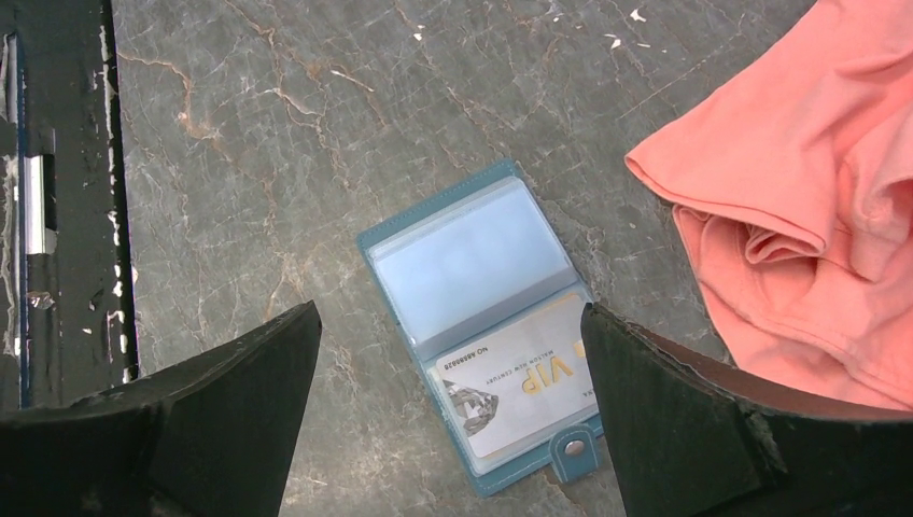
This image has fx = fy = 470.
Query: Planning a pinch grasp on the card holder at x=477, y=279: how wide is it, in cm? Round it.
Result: 10 cm
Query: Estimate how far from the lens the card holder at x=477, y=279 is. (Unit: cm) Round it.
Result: 25 cm
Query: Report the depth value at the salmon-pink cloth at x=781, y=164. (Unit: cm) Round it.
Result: 23 cm
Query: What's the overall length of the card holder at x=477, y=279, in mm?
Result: 169 mm
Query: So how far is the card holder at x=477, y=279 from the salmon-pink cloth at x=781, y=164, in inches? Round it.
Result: 6 in
